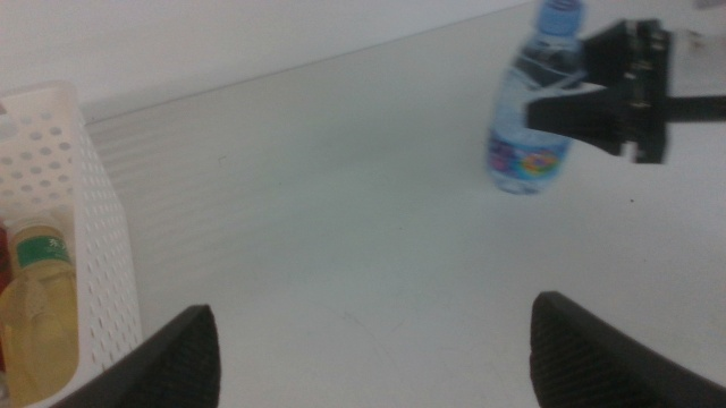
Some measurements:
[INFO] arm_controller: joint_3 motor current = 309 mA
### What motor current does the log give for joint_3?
The log gives a motor current of 309 mA for joint_3.

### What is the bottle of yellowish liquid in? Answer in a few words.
In the white basket

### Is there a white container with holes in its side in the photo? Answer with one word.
Yes

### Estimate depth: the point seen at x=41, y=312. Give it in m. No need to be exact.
0.35 meters

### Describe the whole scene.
A pale tabletop fills most of the view, with a white perforated basket at the left edge holding a bottle of yellowish liquid and something dark red beside it. At the upper right, a black gripper is at a blue-tinted bottle with a colourful label. Two dark, blurry gripper fingers show at the bottom of the frame.

